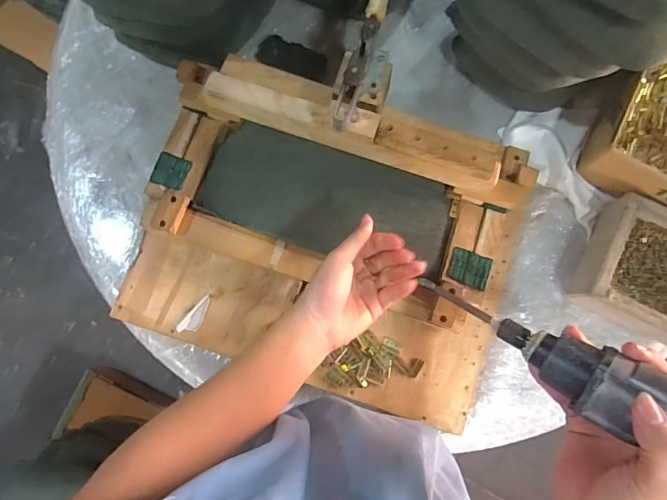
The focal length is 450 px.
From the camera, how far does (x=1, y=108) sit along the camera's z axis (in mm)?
1619

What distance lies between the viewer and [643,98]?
0.689 metres

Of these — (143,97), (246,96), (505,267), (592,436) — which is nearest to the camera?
(592,436)

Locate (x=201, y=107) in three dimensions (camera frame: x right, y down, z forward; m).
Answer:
(-0.186, -0.202, 0.640)

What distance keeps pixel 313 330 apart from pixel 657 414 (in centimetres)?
28.1

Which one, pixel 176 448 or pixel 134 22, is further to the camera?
pixel 134 22

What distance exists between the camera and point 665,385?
11.26 inches

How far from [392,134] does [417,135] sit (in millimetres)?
32

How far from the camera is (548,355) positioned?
32.9 cm

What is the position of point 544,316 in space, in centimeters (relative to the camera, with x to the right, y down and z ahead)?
(31.9, 10.0, 66.6)

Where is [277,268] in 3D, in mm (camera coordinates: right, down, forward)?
(-79, 27, 631)

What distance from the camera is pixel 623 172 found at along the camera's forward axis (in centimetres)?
61.1

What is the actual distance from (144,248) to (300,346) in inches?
14.51

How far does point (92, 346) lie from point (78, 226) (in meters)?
0.870

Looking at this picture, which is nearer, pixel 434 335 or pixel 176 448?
pixel 176 448

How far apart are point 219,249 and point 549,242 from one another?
49.8 centimetres

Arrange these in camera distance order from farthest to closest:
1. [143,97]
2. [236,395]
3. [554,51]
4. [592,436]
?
[143,97], [554,51], [236,395], [592,436]

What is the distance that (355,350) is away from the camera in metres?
0.645

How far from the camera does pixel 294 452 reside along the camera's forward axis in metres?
0.355

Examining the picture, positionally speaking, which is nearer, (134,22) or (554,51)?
(554,51)

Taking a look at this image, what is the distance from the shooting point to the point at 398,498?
1.002 feet

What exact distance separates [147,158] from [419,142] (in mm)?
445

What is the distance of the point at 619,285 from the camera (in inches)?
25.12
